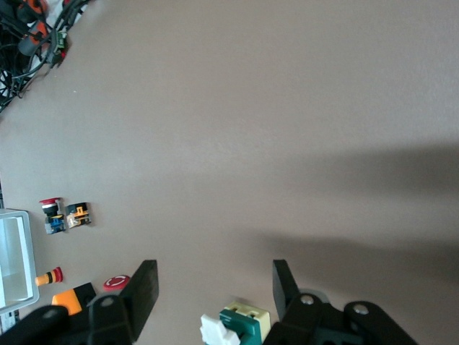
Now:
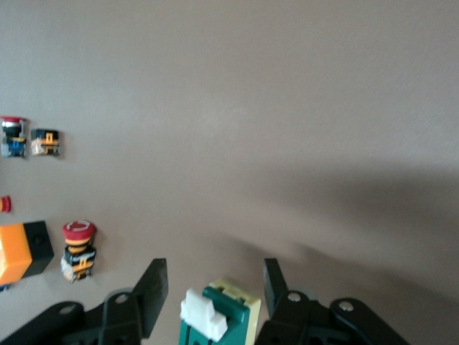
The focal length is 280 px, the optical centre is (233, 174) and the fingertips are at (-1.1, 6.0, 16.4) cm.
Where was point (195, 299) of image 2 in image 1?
[208, 322]
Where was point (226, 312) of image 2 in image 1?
[239, 329]
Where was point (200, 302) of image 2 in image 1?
[212, 324]
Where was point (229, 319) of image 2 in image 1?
[243, 334]
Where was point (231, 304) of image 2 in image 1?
[242, 321]
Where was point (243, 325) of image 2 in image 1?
[256, 336]
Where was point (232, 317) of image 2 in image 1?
[246, 332]
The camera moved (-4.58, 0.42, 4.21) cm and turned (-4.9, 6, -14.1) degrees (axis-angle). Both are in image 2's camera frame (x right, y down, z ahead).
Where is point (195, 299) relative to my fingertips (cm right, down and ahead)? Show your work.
In image 1: (208, 322)
Lens distortion: small
With the camera's turn undone = (208, 322) rotated by (4.9, -6, 14.1) degrees = (148, 282)
Shift in x = 148 - 195 = -47 px
Pixels from centre = 148 - 233 = -85 px
Depth = (focal length · move right - pixels from centre · move ahead) / shift = (280 · (-4.58) - (-85) · 4.21) / (-47) = (-1282.4 - (-357.85)) / (-47) = -924.55 / (-47) = 19.7 cm
Right of the camera = (x - centre x) · depth / focal length = (195 - 233) · 19.7 / 280 = -2.7 cm
Down from the camera = (y - centre y) · depth / focal length = (299 - 174) · 19.7 / 280 = 8.8 cm
From the fingertips = (right, down, depth) - fingertips = (-2.7, 8.8, 19.7) - (-1.1, 6.0, 16.4) = (-1.6, 2.8, 3.3) cm
Would the fingertips close on that exact spot? no
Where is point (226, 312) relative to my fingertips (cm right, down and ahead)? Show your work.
In image 1: (239, 329)
Lens distortion: small
With the camera's turn undone = (239, 329) rotated by (4.9, -6, 14.1) degrees = (176, 294)
Shift in x = 176 - 226 = -50 px
Pixels from centre = 176 - 233 = -57 px
Depth = (focal length · move right - pixels from centre · move ahead) / shift = (280 · (-4.58) - (-57) · 4.21) / (-50) = (-1282.4 - (-239.97)) / (-50) = -1042.43 / (-50) = 20.8 cm
Right of the camera = (x - centre x) · depth / focal length = (226 - 233) · 20.8 / 280 = -0.5 cm
Down from the camera = (y - centre y) · depth / focal length = (312 - 174) · 20.8 / 280 = 10.3 cm
From the fingertips = (right, down, depth) - fingertips = (-0.5, 10.3, 20.8) - (-1.1, 6.0, 16.4) = (0.6, 4.3, 4.4) cm
Would the fingertips close on that exact spot? no
